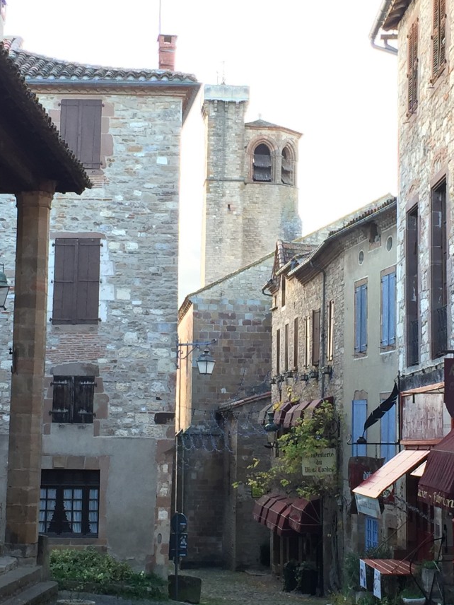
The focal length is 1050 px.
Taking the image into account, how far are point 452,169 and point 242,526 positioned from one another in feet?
62.3

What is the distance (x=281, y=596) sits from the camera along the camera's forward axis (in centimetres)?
2335

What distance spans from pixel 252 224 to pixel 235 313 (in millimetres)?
21055

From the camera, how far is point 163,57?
23318 mm

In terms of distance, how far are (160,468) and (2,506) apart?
125 inches

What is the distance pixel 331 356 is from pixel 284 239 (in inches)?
1196

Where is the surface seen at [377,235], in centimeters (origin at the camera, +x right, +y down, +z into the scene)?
(299, -132, 2071)

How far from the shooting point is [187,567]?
104ft

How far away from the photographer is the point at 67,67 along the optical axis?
22009mm

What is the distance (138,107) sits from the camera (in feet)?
72.2

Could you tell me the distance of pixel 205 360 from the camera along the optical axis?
23.2 m

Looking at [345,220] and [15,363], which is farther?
[345,220]

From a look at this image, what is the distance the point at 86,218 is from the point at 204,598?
8.24 metres

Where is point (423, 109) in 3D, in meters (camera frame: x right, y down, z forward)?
(2.94, -2.90, 15.65)

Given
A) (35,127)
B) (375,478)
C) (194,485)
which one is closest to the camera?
(35,127)

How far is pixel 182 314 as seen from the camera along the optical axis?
38.4m

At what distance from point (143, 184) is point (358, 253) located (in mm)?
4702

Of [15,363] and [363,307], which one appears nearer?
[15,363]

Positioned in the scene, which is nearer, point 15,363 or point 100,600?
point 15,363

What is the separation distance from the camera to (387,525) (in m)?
17.8

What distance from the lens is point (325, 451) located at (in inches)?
917

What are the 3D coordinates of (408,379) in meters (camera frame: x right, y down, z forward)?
(2.79, 1.19, 16.10)

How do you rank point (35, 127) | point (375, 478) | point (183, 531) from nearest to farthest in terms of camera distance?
point (35, 127) < point (375, 478) < point (183, 531)
